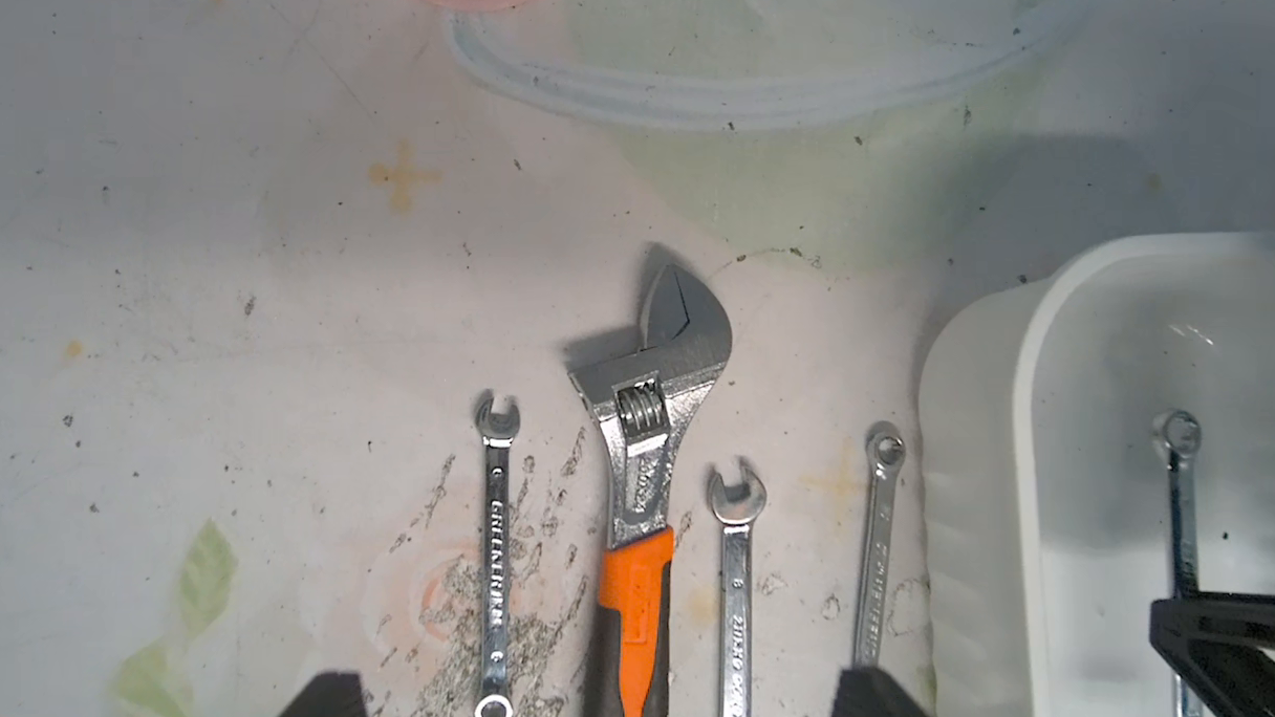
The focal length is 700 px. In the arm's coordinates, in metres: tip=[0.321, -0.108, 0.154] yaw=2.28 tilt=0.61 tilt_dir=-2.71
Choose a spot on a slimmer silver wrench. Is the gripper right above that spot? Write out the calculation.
Slimmer silver wrench: pixel (496, 426)
Where the gripper would land: (516, 492)
Gap right in the image ≈ -0.006 m
Gap up in the image ≈ 0.020 m
Image right, in the arm's axes = (cos(yaw), sin(yaw)) = (cos(2.28), sin(2.28)) = (-0.651, 0.759)
Image up, in the arm's axes = (-sin(yaw), cos(yaw)) = (-0.759, -0.651)
Move = gap right × image right + gap up × image up = -0.006 × (-0.651, 0.759) + 0.020 × (-0.759, -0.651) = (-0.011, -0.018) m
New position = tip + move = (0.321, -0.108) + (-0.011, -0.018) = (0.310, -0.126) m
Length of the move = √((-0.011)² + (-0.018)²) = 0.021 m
Lined up (within 0.02 m)? 0.021 ≥ 0.02, so no
